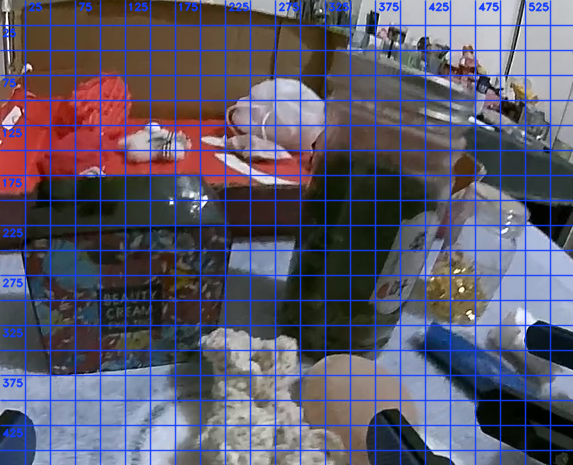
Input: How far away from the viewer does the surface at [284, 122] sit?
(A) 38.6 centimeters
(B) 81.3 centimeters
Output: A
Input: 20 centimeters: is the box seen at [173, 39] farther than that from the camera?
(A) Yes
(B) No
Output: A
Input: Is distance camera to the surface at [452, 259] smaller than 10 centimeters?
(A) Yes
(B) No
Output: B
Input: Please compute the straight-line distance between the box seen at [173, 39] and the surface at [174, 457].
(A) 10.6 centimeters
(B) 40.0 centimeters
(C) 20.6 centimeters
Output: B
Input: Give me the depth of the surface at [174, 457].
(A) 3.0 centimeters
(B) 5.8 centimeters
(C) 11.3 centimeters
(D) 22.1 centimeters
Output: C
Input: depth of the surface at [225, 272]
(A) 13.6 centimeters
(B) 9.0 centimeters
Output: A
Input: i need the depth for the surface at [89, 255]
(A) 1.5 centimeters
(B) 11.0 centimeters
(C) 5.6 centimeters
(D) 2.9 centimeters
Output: B
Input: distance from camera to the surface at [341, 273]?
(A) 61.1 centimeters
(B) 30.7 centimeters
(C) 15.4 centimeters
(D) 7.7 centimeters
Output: C
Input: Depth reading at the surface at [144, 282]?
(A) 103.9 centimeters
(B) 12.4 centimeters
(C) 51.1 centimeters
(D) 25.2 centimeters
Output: B
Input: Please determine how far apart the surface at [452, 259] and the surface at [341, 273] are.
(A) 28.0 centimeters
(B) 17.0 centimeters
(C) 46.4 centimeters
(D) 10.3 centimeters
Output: D
